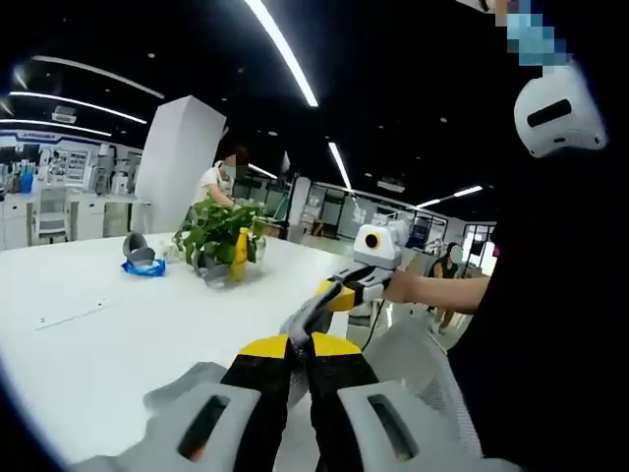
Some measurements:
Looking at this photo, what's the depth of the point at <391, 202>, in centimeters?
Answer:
531.7cm
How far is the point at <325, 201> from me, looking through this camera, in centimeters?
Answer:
555.3cm
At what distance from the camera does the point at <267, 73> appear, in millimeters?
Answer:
2136mm
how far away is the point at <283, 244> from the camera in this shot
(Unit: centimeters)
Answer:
176.3cm
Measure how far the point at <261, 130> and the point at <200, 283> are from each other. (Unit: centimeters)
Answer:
421.2cm
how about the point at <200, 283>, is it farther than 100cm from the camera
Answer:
No
